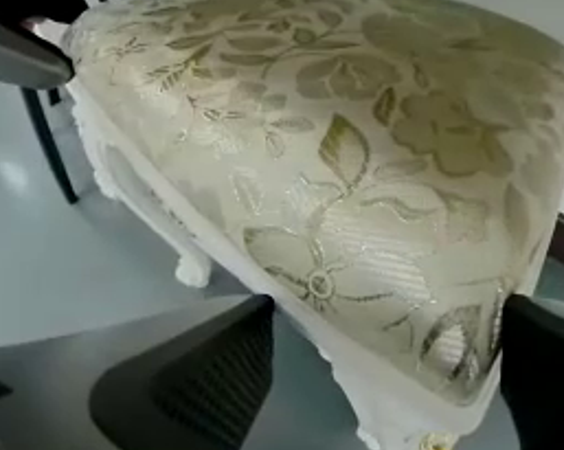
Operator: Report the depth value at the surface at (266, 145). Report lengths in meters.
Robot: 0.116 meters
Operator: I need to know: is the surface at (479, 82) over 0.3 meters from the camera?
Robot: No
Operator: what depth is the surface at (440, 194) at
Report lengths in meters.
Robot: 0.095 meters
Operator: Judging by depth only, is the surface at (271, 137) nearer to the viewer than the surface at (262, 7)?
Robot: Yes
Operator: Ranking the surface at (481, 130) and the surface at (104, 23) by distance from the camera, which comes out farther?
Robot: The surface at (104, 23)
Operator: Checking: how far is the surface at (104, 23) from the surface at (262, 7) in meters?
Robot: 0.098 meters
